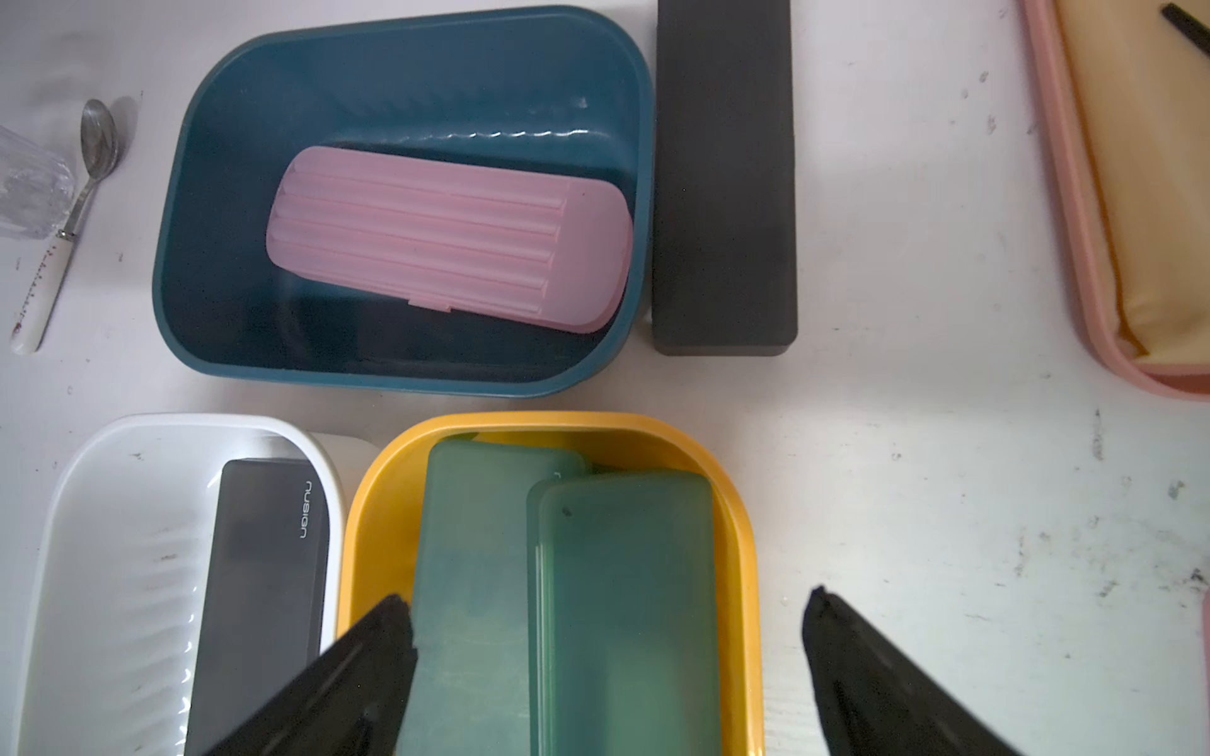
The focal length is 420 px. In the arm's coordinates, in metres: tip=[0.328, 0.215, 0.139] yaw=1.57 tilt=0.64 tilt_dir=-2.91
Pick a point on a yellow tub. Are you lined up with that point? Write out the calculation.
Yellow tub: at (628, 442)
Spot straight below the gripper: (633, 558)
Gap right in the picture ≈ -0.005 m
Gap up in the picture ≈ 0.037 m
Picture right, in the arm's axes = (cos(yaw), sin(yaw)) = (cos(1.57), sin(1.57)) = (0.001, 1.000)
Picture up, in the arm's axes = (-sin(yaw), cos(yaw)) = (-1.000, 0.001)
Move = gap right × picture right + gap up × picture up = -0.005 × (0.001, 1.000) + 0.037 × (-1.000, 0.001) = (-0.037, -0.005) m
Goal = tip + move = (0.328, 0.215) + (-0.037, -0.005) = (0.291, 0.210) m
Length of the move = √((-0.037)² + (-0.005)²) = 0.037 m
Lined up (within 0.02 m)? 0.037 ≥ 0.02, so no
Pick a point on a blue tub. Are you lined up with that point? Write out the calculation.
Blue tub: at (523, 87)
Spot straight below the gripper: (633, 558)
Gap right in the picture ≈ -0.065 m
Gap up in the picture ≈ 0.216 m
Picture right, in the arm's axes = (cos(yaw), sin(yaw)) = (cos(1.57), sin(1.57)) = (0.001, 1.000)
Picture up, in the arm's axes = (-sin(yaw), cos(yaw)) = (-1.000, 0.001)
Move = gap right × picture right + gap up × picture up = -0.065 × (0.001, 1.000) + 0.216 × (-1.000, 0.001) = (-0.216, -0.065) m
Goal = tip + move = (0.328, 0.215) + (-0.216, -0.065) = (0.112, 0.150) m
Length of the move = √((-0.216)² + (-0.065)²) = 0.226 m
Lined up (within 0.02 m)? 0.226 ≥ 0.02, so no
